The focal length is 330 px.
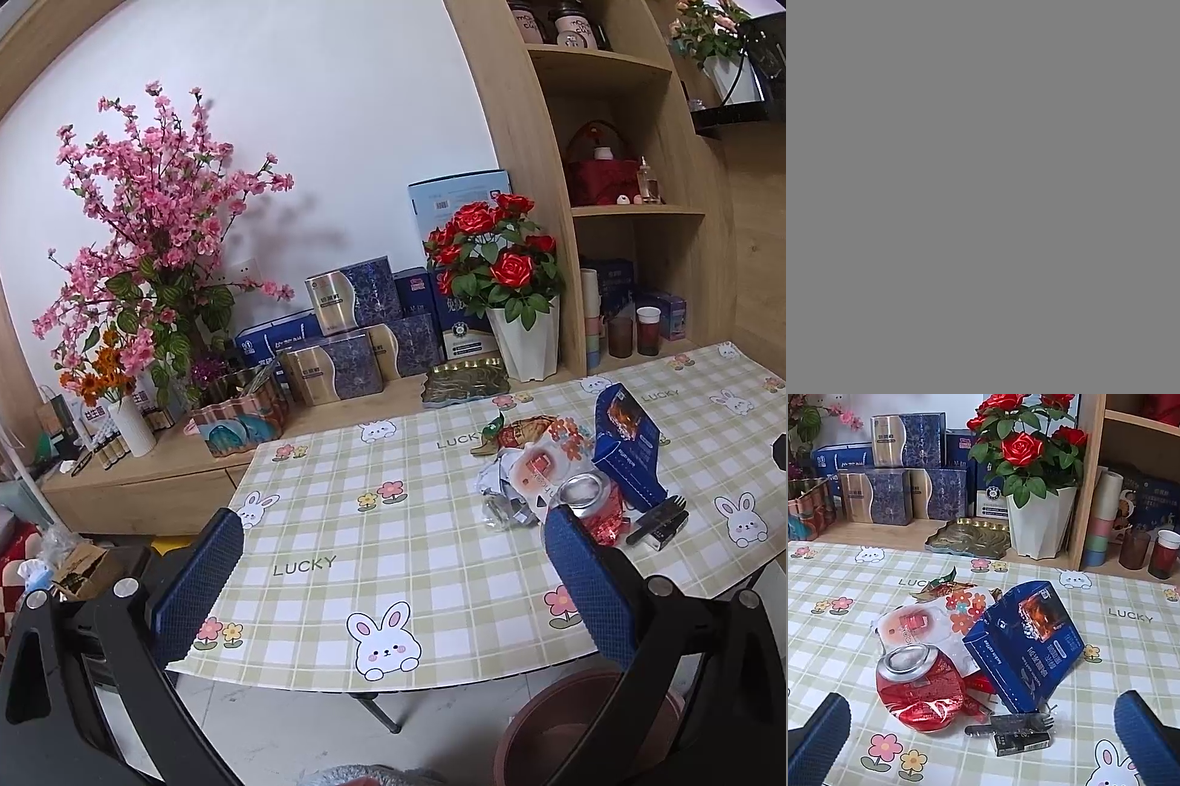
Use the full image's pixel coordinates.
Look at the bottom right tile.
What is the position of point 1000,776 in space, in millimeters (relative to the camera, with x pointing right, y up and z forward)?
(18, -210, 329)

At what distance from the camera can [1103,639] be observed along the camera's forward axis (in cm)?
53.0

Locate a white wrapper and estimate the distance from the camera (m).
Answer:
(911,626), 0.402 m

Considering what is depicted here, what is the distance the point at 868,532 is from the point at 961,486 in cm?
30.1

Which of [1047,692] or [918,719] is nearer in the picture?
[918,719]

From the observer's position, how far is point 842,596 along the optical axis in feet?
1.976

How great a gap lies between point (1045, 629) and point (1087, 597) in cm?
22.1

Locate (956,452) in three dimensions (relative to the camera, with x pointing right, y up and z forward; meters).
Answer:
(-0.080, 0.405, 0.911)

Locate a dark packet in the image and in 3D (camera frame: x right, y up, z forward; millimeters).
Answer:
(1016, 727), at (38, -161, 364)

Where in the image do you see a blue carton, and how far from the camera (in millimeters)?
(1026, 642), 434 millimeters

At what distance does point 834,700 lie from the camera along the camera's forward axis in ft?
0.325

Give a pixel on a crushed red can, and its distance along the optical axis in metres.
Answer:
(919, 685), 0.334 metres

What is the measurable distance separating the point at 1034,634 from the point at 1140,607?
298mm

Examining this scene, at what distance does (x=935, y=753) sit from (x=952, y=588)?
27.5cm

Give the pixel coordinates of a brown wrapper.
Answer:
(949, 585)

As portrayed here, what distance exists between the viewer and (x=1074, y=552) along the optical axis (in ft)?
2.448

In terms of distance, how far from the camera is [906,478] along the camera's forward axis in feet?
2.934

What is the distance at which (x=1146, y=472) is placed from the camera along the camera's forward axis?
2.940ft

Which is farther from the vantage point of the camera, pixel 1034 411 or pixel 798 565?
pixel 798 565

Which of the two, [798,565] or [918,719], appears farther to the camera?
[798,565]

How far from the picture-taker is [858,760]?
1.089 feet

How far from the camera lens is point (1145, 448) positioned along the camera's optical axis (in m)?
0.858
